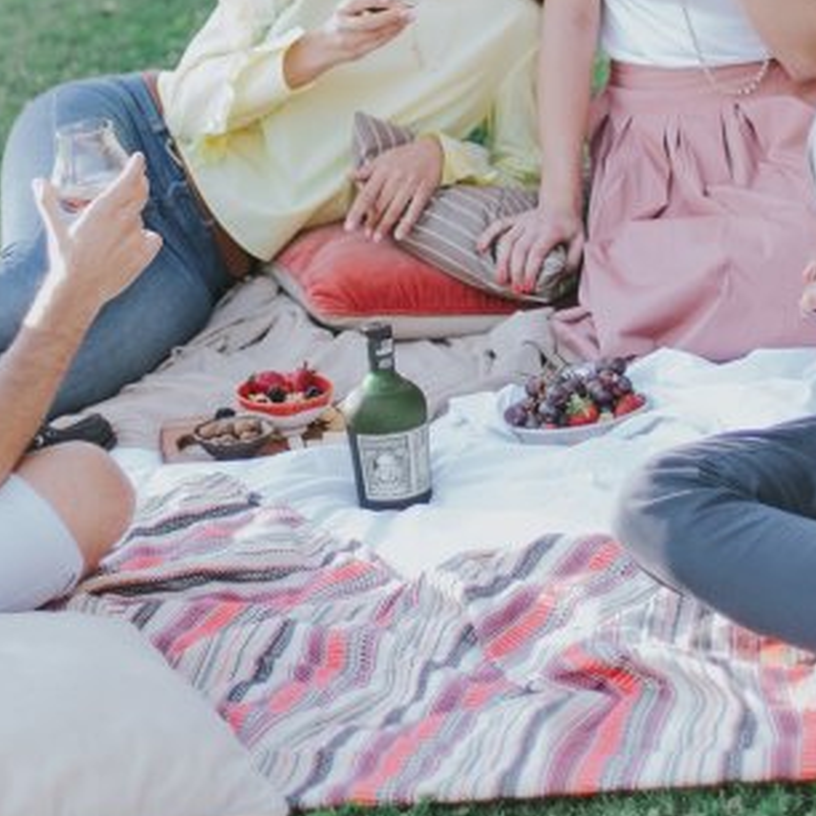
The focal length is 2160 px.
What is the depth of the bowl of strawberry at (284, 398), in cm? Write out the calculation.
Opposite edges: (235, 403), (334, 394)
True size parallel to the image plane ~ 23.3 cm
Size in pixels = sqrt((334 - 235)**2 + (403 - 394)**2) = 99 px
Distance = focal length * true size / size in pixels = 2160 * 23.3 / 99 = 508.4 cm
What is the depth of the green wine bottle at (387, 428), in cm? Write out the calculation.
Opposite edges: (382, 324), (387, 510)
True size parallel to the image plane ~ 38.5 cm
Size in pixels = sqrt((387 - 382)**2 + (510 - 324)**2) = 186 px
Distance = focal length * true size / size in pixels = 2160 * 38.5 / 186 = 447.1 cm
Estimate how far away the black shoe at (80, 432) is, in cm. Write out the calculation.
Opposite edges: (35, 437), (117, 438)
True size parallel to the image plane ~ 19.1 cm
Size in pixels = sqrt((117 - 35)**2 + (438 - 437)**2) = 82 px
Distance = focal length * true size / size in pixels = 2160 * 19.1 / 82 = 503.1 cm
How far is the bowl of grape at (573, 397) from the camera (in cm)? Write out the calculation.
Opposite edges: (503, 427), (632, 381)
True size parallel to the image plane ~ 30.2 cm
Size in pixels = sqrt((632 - 503)**2 + (427 - 381)**2) = 137 px
Distance = focal length * true size / size in pixels = 2160 * 30.2 / 137 = 476.1 cm
